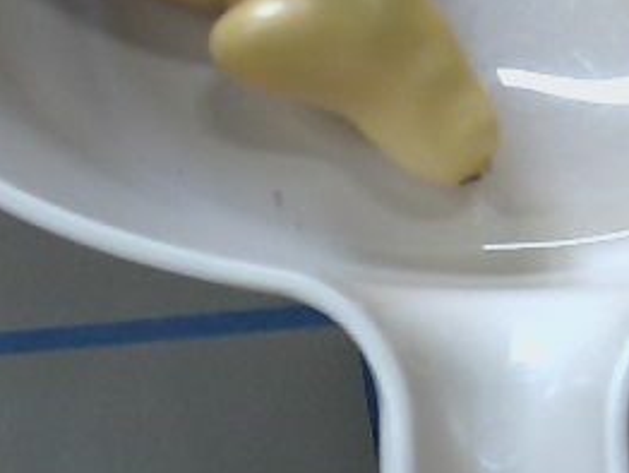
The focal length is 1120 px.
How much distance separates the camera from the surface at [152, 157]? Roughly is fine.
The camera is 8 in from the surface at [152, 157].
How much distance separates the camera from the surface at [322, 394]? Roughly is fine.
The camera is 18 in from the surface at [322, 394].
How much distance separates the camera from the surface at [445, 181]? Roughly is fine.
The camera is 8 in from the surface at [445, 181].
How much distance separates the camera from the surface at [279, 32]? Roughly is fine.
The camera is 8 in from the surface at [279, 32].
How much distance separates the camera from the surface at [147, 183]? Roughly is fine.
The camera is 8 in from the surface at [147, 183].
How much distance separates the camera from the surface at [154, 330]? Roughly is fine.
The camera is 18 in from the surface at [154, 330].
